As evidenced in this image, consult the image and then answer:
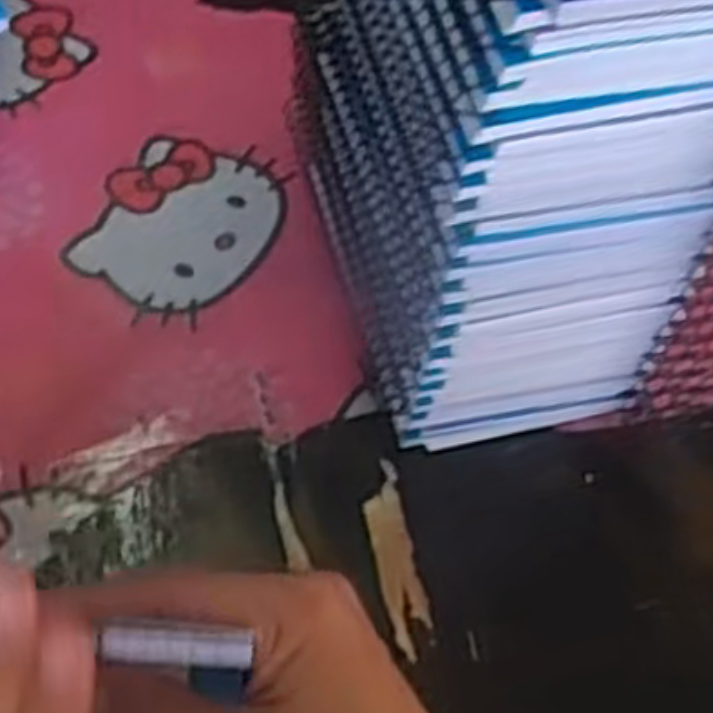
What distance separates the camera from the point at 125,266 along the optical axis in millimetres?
493

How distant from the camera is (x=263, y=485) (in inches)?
17.77

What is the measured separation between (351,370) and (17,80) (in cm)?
19.6

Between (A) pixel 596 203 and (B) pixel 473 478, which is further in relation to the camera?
(B) pixel 473 478

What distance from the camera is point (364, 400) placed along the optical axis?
0.472 meters

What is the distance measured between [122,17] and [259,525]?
251mm

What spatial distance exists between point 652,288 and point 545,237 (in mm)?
56

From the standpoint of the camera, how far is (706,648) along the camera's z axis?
436mm

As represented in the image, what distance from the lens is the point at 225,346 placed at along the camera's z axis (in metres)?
0.479

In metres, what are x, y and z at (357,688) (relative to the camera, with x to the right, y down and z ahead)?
(0.000, 0.090, 0.348)

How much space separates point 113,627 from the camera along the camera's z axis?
1.113ft

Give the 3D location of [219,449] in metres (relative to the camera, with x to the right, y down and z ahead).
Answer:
(-0.049, 0.033, 0.456)

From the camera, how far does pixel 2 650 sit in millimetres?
315

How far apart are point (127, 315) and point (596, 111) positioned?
0.217 meters

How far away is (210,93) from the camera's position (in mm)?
540

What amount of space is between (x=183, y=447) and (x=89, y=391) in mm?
42

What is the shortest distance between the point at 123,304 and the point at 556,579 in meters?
0.189

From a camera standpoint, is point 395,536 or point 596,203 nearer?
point 596,203

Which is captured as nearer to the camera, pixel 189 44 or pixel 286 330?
pixel 286 330

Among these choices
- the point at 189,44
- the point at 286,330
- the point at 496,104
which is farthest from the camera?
the point at 189,44

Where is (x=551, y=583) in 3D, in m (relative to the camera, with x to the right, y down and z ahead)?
(0.066, 0.078, 0.443)

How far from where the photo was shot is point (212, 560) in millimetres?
434

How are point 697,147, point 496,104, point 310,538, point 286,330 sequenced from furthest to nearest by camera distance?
point 286,330 → point 310,538 → point 697,147 → point 496,104
